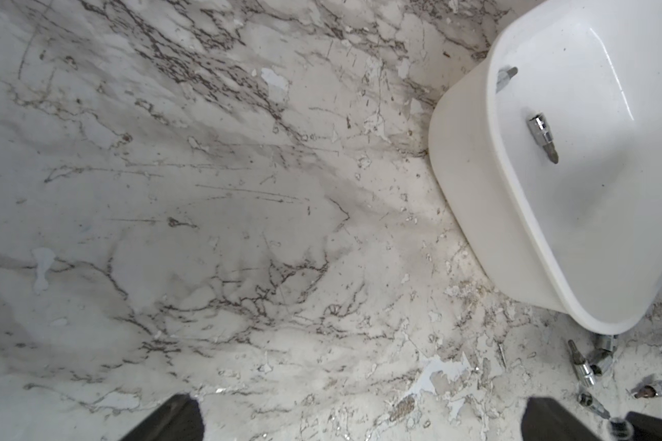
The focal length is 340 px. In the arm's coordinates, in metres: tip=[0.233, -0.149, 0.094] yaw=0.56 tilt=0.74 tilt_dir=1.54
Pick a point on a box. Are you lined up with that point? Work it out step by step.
Box: at (608, 201)
Going straight down, the gripper lands at: (282, 348)
Error right in the picture: about 0.266 m
Error up in the picture: about 0.085 m
Picture right, in the arm's axes = (cos(yaw), sin(yaw)) = (cos(0.56), sin(0.56)) = (0.847, 0.531)
Picture up, in the arm's axes = (-sin(yaw), cos(yaw)) = (-0.531, 0.847)
Move = error right * picture right + error up * picture up = 0.266 * (0.847, 0.531) + 0.085 * (-0.531, 0.847) = (0.180, 0.213) m
New position = tip + move = (0.233, -0.149) + (0.180, 0.213) = (0.413, 0.064) m
Length of the move = sqrt(0.180^2 + 0.213^2) = 0.279 m
Lined up (within 0.02 m)? 0.279 >= 0.02, so no
